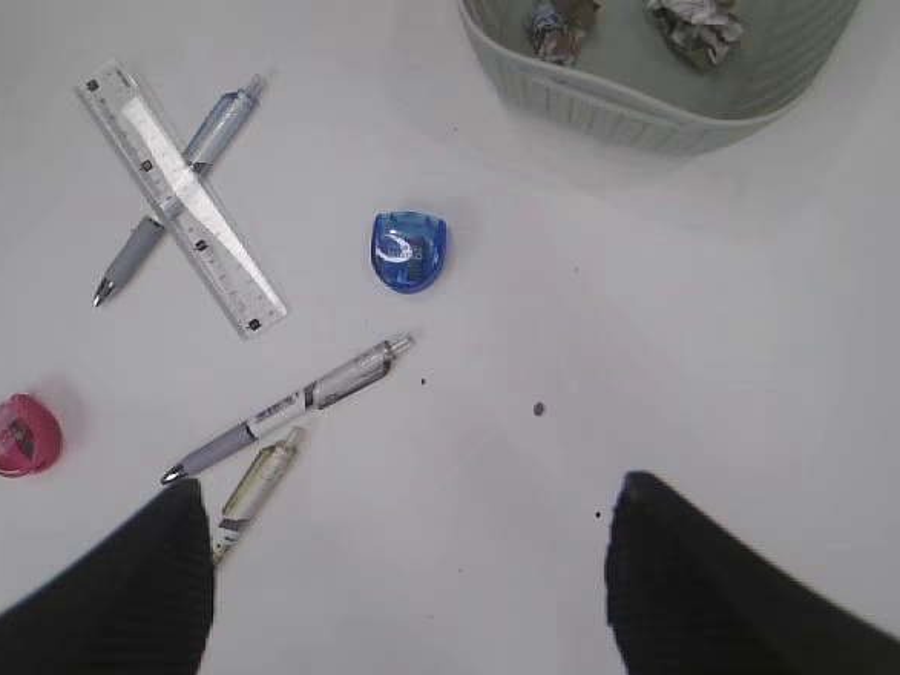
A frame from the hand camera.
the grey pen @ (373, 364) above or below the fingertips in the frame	above
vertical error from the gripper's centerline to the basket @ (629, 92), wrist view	40 mm up
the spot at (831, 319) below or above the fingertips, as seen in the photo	above
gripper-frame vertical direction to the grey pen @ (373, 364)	down
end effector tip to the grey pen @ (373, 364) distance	261 mm
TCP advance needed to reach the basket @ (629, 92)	193 mm
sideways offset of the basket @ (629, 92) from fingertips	87 mm to the right
